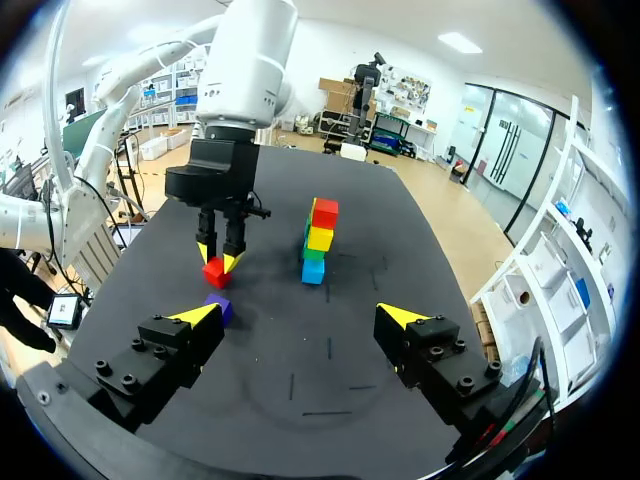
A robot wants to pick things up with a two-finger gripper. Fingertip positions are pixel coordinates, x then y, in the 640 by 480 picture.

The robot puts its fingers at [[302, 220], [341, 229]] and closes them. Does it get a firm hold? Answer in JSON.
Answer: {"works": true}

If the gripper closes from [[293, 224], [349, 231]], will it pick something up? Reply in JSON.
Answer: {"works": true}

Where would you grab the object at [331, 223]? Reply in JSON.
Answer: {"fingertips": [[303, 222], [340, 228]]}

